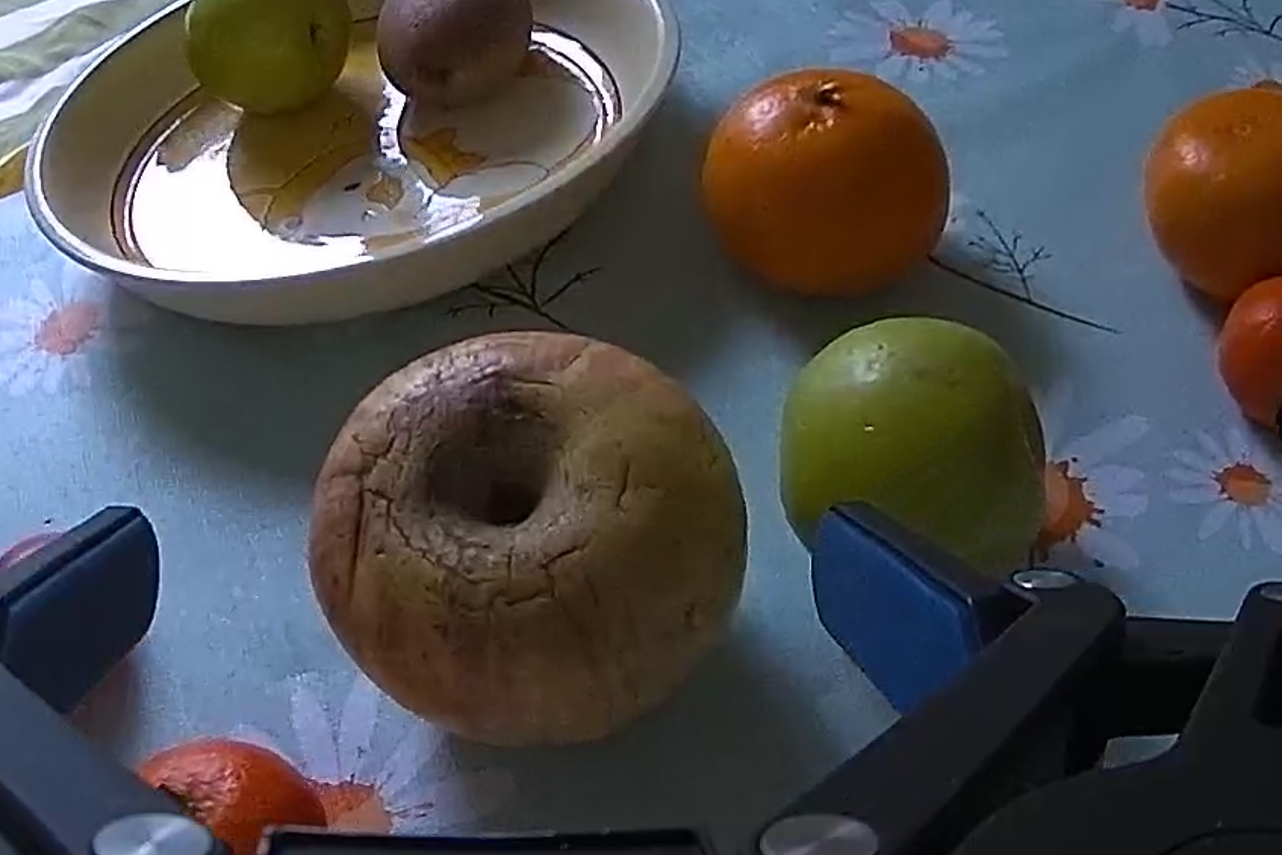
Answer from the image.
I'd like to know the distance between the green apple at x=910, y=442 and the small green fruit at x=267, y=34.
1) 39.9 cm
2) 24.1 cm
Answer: 2) 24.1 cm
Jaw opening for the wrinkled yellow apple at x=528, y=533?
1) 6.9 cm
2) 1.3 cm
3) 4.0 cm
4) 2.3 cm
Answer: 1) 6.9 cm
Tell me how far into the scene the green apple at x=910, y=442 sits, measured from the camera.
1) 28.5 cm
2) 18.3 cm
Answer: 2) 18.3 cm
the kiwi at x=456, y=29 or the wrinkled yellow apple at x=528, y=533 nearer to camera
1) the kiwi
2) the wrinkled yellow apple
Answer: 2) the wrinkled yellow apple
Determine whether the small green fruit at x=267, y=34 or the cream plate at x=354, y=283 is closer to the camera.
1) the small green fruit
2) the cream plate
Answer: 2) the cream plate
